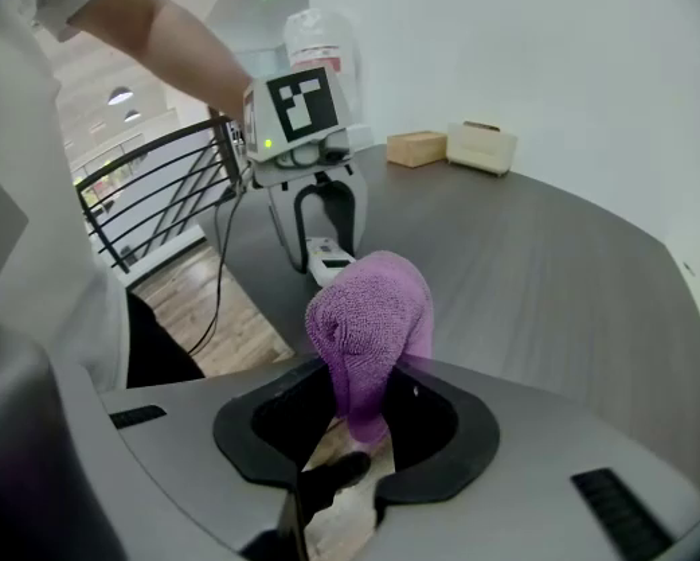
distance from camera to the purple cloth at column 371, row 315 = 3.3 in.
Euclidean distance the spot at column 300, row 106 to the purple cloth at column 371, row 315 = 6.3 in.
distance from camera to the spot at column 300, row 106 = 4.8 in.
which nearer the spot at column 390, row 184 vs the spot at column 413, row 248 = The spot at column 413, row 248.
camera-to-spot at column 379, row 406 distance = 3.9 in.
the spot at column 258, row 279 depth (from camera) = 10.9 in.
